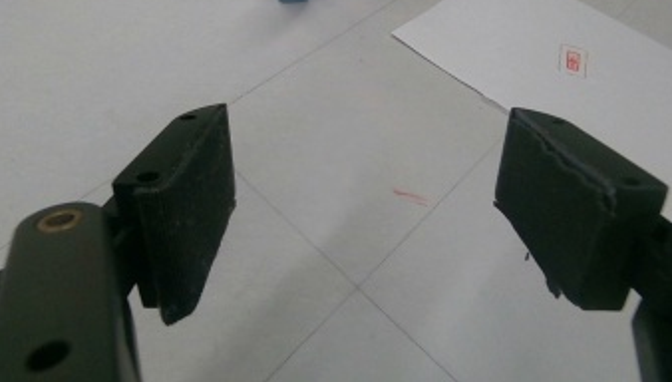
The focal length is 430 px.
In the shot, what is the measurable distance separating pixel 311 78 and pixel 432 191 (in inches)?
2.94

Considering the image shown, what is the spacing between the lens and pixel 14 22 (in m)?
0.196

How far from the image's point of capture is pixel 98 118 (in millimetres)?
172

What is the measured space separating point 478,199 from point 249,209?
8.6cm

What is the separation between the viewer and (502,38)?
21.6 centimetres

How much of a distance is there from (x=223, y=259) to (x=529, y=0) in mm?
214

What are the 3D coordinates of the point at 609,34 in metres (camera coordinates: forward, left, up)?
(0.224, -0.145, 0.083)

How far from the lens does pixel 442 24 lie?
0.716 ft

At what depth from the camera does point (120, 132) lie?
169 millimetres

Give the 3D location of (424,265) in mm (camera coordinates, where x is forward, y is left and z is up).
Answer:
(150, -31, -26)

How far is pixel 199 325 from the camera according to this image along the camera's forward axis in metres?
0.134

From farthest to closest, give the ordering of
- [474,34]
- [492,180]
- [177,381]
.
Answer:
[474,34] → [492,180] → [177,381]

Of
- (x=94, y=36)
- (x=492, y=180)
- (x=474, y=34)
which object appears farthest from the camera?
(x=474, y=34)

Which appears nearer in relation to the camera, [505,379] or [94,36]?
[505,379]

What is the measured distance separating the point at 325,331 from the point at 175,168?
0.256 ft

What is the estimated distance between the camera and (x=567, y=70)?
207 mm

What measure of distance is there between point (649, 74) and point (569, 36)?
42mm

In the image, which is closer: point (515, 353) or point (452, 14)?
point (515, 353)

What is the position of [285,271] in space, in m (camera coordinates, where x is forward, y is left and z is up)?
(0.145, 0.017, -0.027)

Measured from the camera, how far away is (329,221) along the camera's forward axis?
0.511 feet

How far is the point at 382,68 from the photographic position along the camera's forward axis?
0.198m

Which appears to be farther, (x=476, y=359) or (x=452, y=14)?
(x=452, y=14)

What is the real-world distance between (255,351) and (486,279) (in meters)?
0.080
